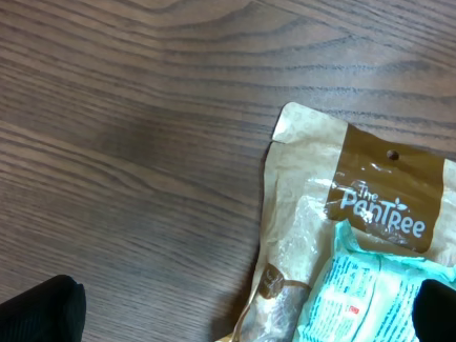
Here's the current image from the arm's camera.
[INFO] delta to the snack bag seen at (354, 328) (gripper frame): Right by 2.6 inches; down by 3.7 inches; forward by 2.7 inches.
[INFO] forward distance from fingertips along the gripper's pointing direction to the brown snack pouch: 4.3 inches.
[INFO] the brown snack pouch left-right relation to gripper: Right.
